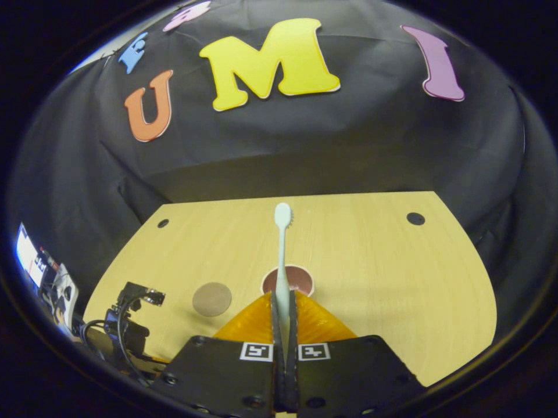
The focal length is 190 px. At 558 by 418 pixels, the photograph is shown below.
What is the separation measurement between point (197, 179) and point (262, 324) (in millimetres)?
665

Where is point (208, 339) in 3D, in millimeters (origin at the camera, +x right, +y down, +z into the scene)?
(-35, 71, 64)

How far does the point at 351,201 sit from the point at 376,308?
1.159ft

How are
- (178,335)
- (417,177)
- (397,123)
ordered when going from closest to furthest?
(178,335), (397,123), (417,177)

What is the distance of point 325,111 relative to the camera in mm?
416

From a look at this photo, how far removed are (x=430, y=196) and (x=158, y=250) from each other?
2.888 feet

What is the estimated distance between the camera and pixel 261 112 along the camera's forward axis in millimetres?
464

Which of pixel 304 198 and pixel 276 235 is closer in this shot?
pixel 276 235

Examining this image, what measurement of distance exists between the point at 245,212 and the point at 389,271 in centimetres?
44.2

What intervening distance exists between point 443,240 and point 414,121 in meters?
0.358

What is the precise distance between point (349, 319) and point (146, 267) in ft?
1.762

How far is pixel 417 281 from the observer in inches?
10.13

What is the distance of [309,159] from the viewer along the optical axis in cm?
51.8

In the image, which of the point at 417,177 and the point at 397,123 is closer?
the point at 397,123

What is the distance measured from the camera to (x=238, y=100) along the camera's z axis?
0.452 meters

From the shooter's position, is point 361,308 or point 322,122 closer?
point 361,308

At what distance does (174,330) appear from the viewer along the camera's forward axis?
25.3 cm

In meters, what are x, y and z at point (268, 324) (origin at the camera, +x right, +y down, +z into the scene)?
(-0.007, 0.078, 0.091)

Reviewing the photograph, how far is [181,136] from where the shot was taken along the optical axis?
0.561 metres

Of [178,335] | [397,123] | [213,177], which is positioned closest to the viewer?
[178,335]

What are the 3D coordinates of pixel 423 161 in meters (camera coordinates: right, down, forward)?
(0.422, -0.165, 0.411)

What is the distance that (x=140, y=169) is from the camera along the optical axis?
0.681 metres

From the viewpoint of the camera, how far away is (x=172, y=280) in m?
0.373
